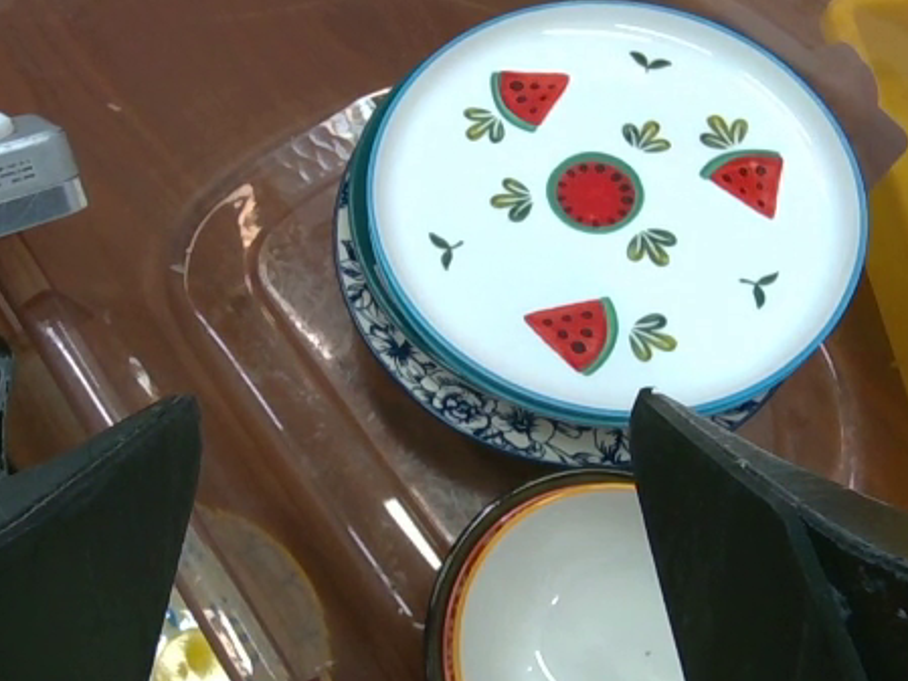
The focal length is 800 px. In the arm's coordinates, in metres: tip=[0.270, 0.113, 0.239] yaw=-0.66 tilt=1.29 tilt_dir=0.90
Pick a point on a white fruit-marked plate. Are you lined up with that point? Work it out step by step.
White fruit-marked plate: at (617, 203)
Going straight down, the gripper lands at: (413, 556)
Gap right in the picture ≈ 0.088 m
Gap up in the picture ≈ 0.138 m
Picture right, in the arm's axes = (cos(yaw), sin(yaw)) = (cos(-0.66), sin(-0.66)) = (0.790, -0.613)
Picture up, in the arm's axes = (-sin(yaw), cos(yaw)) = (0.613, 0.790)
Move = gap right · picture right + gap up · picture up = 0.088 · (0.790, -0.613) + 0.138 · (0.613, 0.790) = (0.154, 0.055) m
Target = tip + move = (0.270, 0.113) + (0.154, 0.055) = (0.424, 0.168) m
Distance to move = √(0.154² + 0.055²) = 0.164 m
Lined up (within 0.02 m)? 0.164 ≥ 0.02, so no
